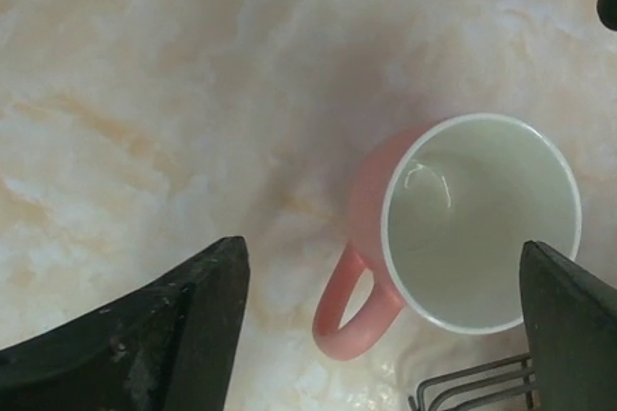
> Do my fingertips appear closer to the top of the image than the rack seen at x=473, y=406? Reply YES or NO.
YES.
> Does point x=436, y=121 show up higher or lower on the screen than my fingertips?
Higher.
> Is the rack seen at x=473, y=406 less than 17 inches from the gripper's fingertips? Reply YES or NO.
YES.
